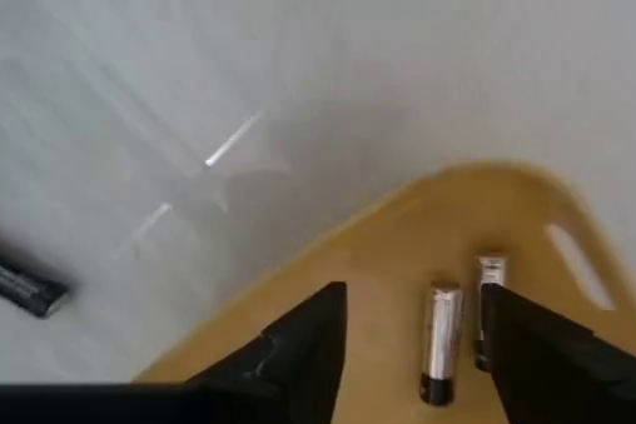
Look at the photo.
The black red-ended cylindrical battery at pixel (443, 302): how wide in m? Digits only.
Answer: 0.013
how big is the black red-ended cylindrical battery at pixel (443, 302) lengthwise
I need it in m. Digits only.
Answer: 0.050
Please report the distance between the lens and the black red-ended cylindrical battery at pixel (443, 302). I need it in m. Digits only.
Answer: 0.154
